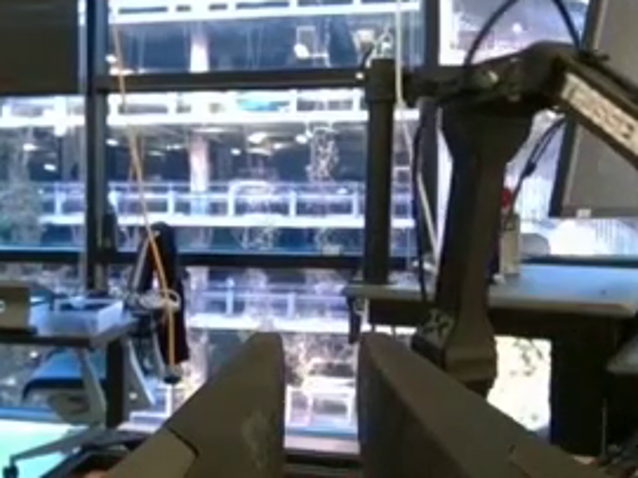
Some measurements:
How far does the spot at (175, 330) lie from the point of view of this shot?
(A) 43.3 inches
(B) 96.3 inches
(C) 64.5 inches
(B)
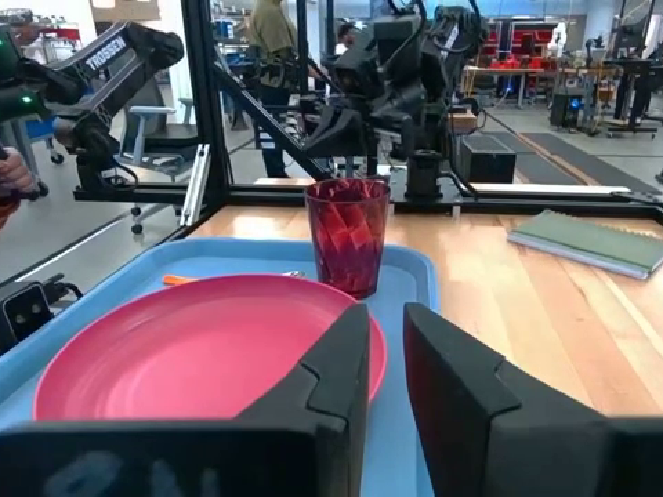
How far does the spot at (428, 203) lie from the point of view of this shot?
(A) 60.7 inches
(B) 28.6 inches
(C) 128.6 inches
(B)
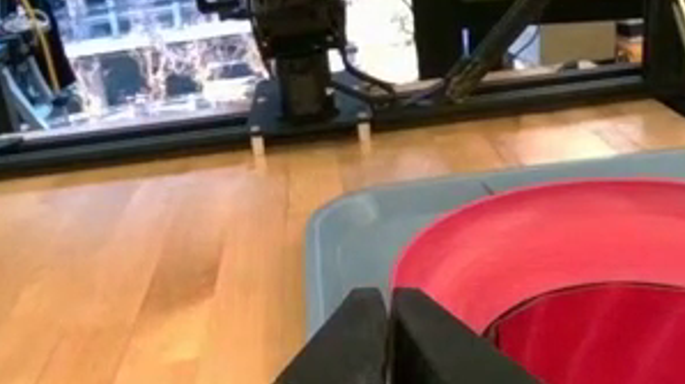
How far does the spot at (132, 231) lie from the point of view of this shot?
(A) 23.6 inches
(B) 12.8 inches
(A)
